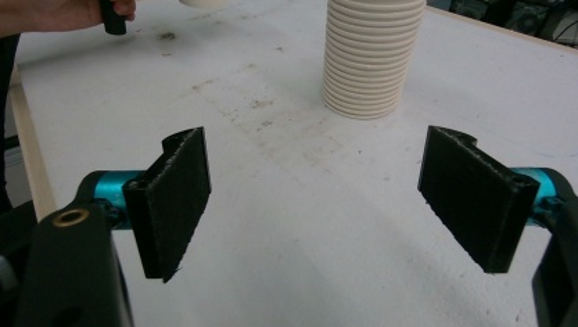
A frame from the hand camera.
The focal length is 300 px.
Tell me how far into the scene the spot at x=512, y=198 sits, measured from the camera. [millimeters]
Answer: 69 mm
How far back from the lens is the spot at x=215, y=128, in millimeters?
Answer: 259 mm
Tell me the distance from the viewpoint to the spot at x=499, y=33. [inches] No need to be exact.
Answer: 15 in
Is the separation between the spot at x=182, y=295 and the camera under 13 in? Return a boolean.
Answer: true
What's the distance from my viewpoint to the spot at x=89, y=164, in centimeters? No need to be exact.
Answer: 23 cm
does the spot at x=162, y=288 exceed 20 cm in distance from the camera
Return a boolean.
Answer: false
